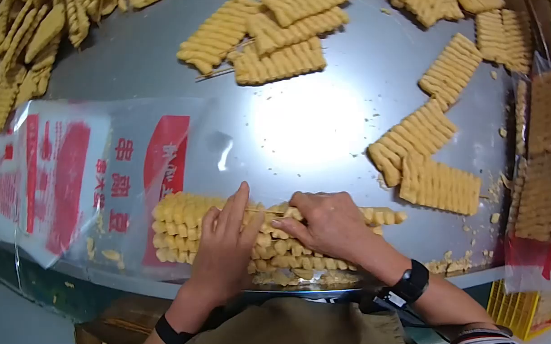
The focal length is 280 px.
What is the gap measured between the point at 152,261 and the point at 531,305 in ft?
5.228

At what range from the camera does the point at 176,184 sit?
42.9cm

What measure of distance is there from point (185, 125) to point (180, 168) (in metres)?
0.069

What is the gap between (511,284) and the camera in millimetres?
350

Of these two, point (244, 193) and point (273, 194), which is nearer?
point (244, 193)

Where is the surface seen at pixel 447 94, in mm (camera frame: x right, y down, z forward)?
(304, -140, 412)

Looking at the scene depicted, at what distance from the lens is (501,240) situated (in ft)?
1.382

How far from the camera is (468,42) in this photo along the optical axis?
16.37 inches

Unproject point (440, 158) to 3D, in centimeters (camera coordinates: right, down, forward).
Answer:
(45.6, -3.6, 67.3)

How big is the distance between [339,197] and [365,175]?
0.125 m

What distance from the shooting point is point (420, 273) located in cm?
28.5

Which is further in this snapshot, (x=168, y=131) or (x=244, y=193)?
(x=168, y=131)

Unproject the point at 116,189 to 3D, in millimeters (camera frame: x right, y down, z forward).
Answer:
(-284, 32, 434)

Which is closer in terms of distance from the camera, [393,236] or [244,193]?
[244,193]

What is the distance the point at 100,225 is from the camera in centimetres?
42.9

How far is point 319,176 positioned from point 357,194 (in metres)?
0.069

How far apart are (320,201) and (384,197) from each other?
16.4 centimetres

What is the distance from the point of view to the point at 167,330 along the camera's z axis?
0.930 ft

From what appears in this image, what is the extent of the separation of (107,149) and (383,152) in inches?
18.84

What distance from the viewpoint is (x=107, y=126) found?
440 mm

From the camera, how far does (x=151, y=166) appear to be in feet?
1.428
